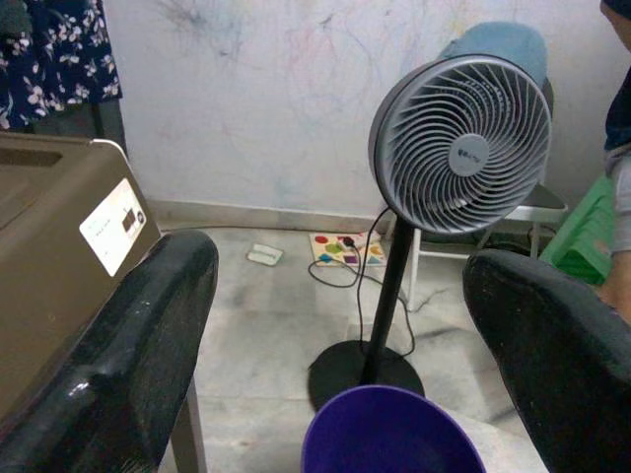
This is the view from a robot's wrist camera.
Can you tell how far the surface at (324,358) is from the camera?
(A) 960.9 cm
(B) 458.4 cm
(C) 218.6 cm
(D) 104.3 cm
D
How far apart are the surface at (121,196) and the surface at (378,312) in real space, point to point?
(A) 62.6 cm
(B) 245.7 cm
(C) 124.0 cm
A
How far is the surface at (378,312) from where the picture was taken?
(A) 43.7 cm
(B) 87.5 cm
B
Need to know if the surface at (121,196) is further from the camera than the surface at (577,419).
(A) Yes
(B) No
A
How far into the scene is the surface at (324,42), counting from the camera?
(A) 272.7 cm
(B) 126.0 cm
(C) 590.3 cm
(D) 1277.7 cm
B
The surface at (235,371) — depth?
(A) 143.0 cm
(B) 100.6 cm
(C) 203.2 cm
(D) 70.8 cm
B
